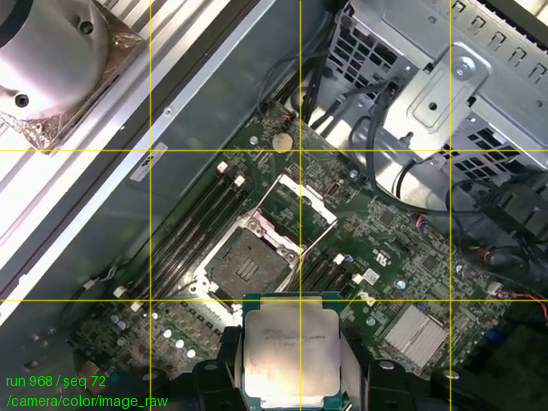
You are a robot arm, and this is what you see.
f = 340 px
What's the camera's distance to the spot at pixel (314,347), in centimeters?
15.2 cm
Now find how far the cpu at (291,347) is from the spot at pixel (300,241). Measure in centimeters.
17.5 cm
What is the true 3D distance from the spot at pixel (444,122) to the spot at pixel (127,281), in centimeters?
30.2 cm
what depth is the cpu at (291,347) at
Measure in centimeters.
15.2 cm
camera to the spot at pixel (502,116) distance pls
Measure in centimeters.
24.8 cm
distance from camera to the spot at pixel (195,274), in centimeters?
32.0 cm
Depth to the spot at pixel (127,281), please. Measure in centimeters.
31.8 cm
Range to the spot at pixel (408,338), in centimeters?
30.8 cm
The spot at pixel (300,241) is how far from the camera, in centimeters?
32.2 cm
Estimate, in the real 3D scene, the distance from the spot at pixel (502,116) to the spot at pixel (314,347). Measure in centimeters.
22.2 cm
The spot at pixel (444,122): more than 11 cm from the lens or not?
yes
